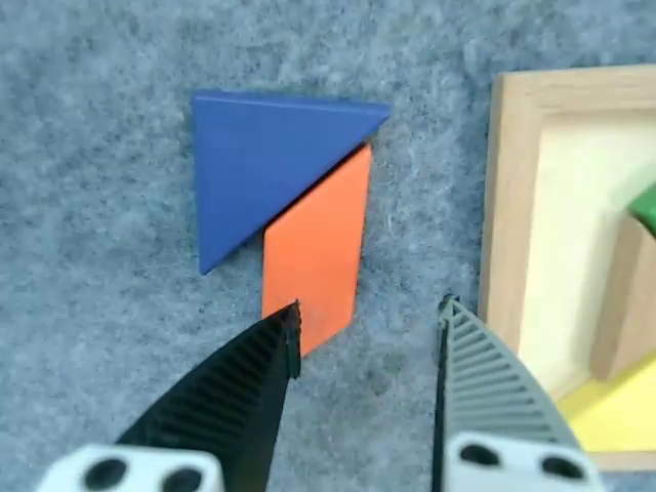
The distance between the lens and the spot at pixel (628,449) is 14.1cm.
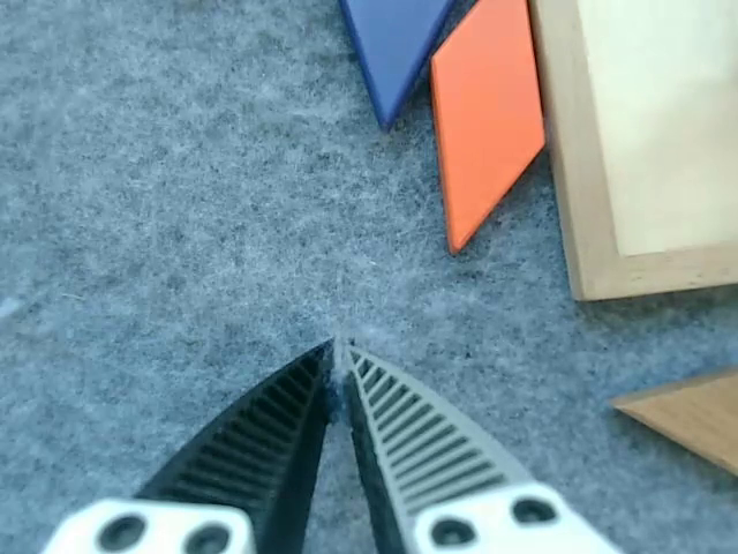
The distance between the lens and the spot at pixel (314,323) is 13.1cm.
